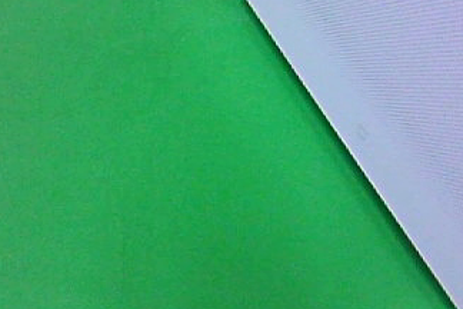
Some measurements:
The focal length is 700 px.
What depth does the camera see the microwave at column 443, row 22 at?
About 31.9 centimeters
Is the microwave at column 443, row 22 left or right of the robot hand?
Right
